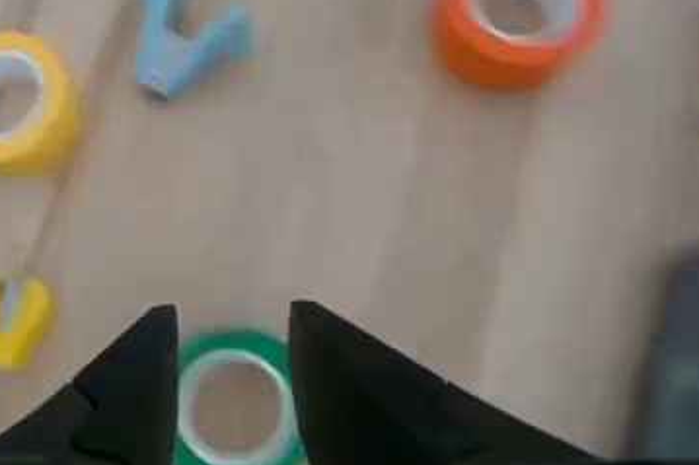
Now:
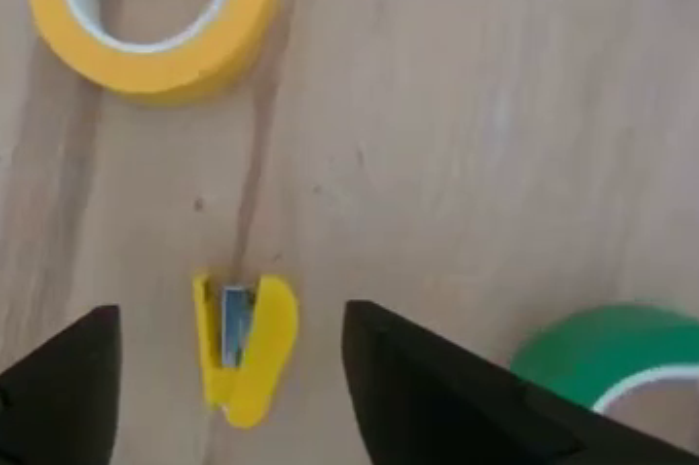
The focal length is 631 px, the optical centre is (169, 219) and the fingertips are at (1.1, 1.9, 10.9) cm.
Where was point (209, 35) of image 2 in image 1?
[23, 135]
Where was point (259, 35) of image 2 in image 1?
[57, 141]
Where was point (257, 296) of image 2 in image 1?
[25, 291]
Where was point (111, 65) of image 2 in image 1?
out of view
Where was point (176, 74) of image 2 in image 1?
[1, 153]
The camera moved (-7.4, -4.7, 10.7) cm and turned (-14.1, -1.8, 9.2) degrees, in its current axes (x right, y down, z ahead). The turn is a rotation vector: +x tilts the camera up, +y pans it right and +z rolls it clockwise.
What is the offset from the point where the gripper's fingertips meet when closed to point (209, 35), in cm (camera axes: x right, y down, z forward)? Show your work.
In image 1: (23, 135)
Lens distortion: small
Without the rotation = (23, 135) rotated by (14.1, 1.8, -9.2) degrees = (10, -5)
Shift in x = 10 − 209 = -199 px
Pixels from centre = 10 − 169 = -159 px
Depth = (focal length × move right − pixels from centre × move ahead) ÷ shift = (631 × (-7.4) − (-159) × 10.7) ÷ (-199) = (-4669.4 − (-1701.3)) ÷ (-199) = -2968.1 ÷ (-199) = 14.9 cm
Right of the camera = (x − centre x) × depth ÷ focal length = (209 − 169) × 14.9 ÷ 631 = 0.9 cm
Down from the camera = (y − centre y) × depth ÷ focal length = (35 − 219) × 14.9 ÷ 631 = -4.3 cm
From the fingertips = (right, down, depth) − fingertips = (0.9, -4.3, 14.9) − (1.1, 1.9, 10.9) = (-0.2, -6.2, 4.0) cm
Would the fingertips close on that exact spot? no
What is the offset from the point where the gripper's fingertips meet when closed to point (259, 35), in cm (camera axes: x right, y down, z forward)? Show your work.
In image 1: (57, 141)
Lens distortion: small
Without the rotation = (57, 141) rotated by (14.1, 1.8, -9.2) degrees = (47, -4)
Shift in x = 47 − 259 = -212 px
Pixels from centre = 47 − 169 = -122 px
Depth = (focal length × move right − pixels from centre × move ahead) ÷ shift = (631 × (-7.4) − (-122) × 10.7) ÷ (-212) = (-4669.4 − (-1305.4)) ÷ (-212) = -3364 ÷ (-212) = 15.9 cm
Right of the camera = (x − centre x) × depth ÷ focal length = (259 − 169) × 15.9 ÷ 631 = 2.3 cm
Down from the camera = (y − centre y) × depth ÷ focal length = (35 − 219) × 15.9 ÷ 631 = -4.6 cm
From the fingertips = (right, down, depth) − fingertips = (2.3, -4.6, 15.9) − (1.1, 1.9, 10.9) = (1.2, -6.5, 5.0) cm
Would the fingertips close on that exact spot? no
